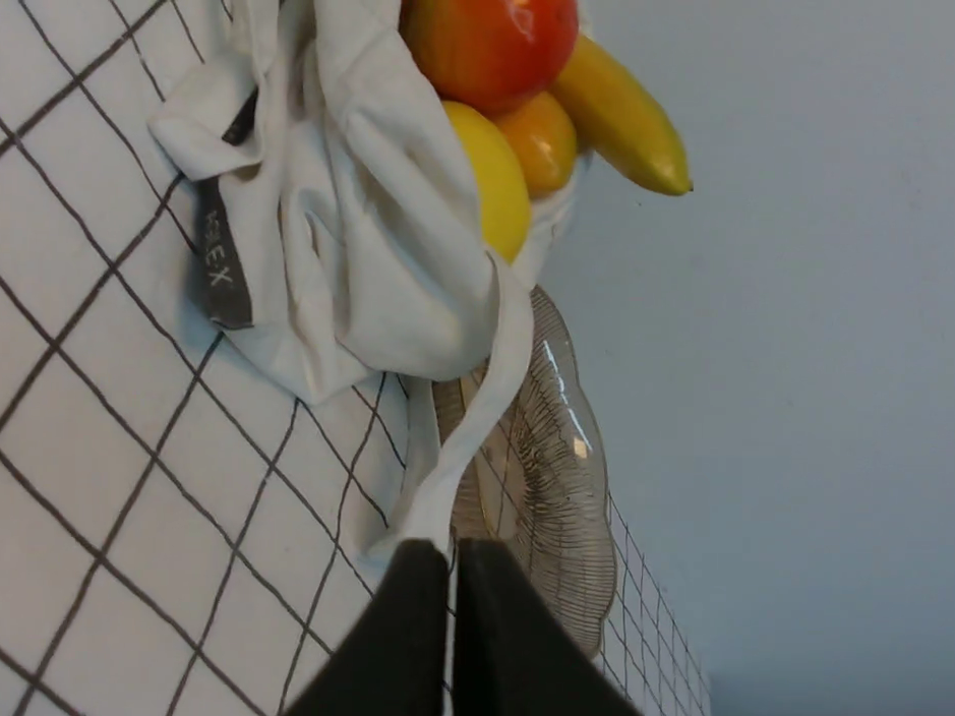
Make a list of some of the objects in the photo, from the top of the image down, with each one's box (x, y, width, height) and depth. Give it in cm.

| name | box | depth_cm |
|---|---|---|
| red apple | [401, 0, 178, 114] | 39.3 |
| white cloth | [151, 0, 430, 546] | 36.5 |
| yellow banana | [550, 35, 143, 160] | 44.0 |
| orange fruit | [493, 93, 85, 105] | 44.3 |
| yellow lemon | [443, 102, 88, 159] | 40.2 |

